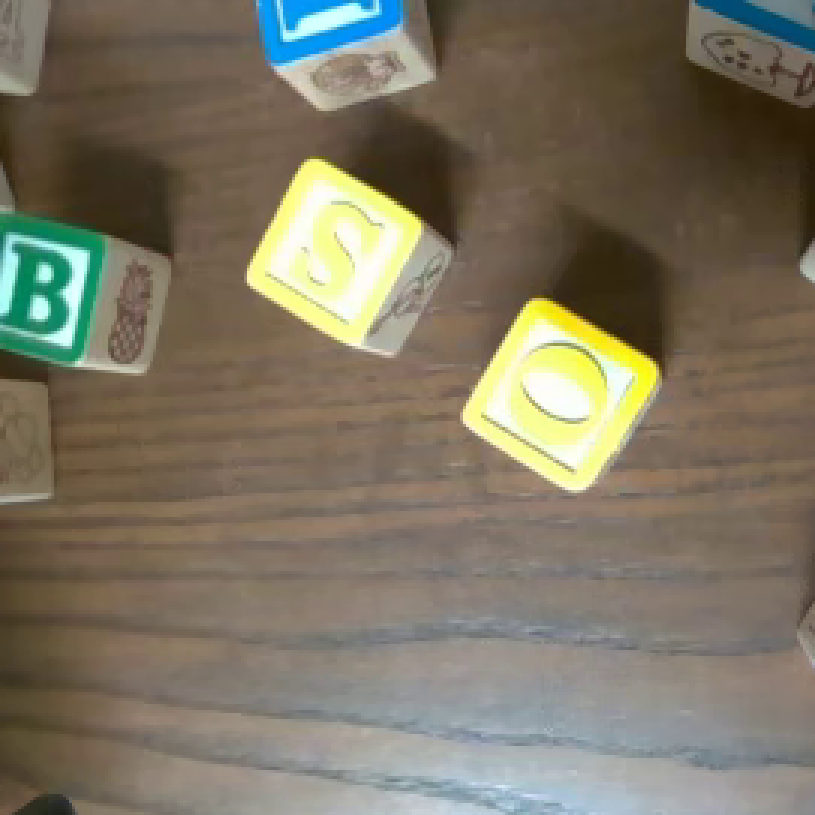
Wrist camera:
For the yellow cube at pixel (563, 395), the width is 1.2 inches.
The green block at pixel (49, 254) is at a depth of 8.6 inches.
